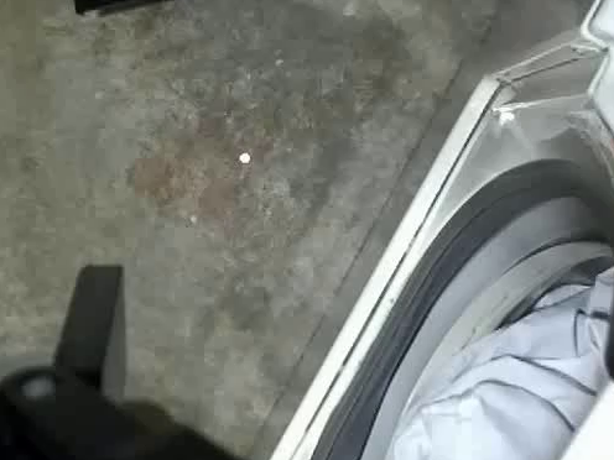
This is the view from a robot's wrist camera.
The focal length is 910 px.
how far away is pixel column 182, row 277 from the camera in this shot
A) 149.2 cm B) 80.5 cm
A)
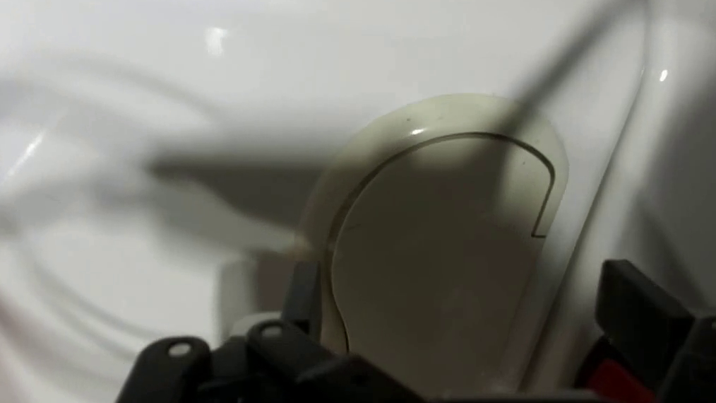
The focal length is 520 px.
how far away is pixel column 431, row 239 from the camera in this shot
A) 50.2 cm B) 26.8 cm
B)
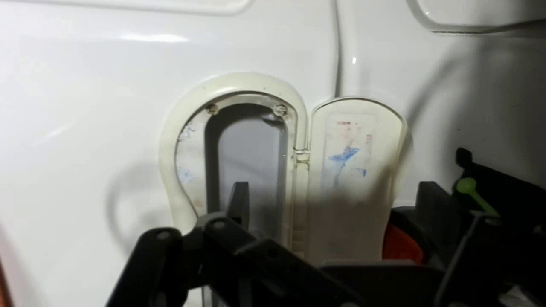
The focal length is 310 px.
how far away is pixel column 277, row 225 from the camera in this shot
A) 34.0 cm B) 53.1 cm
A)
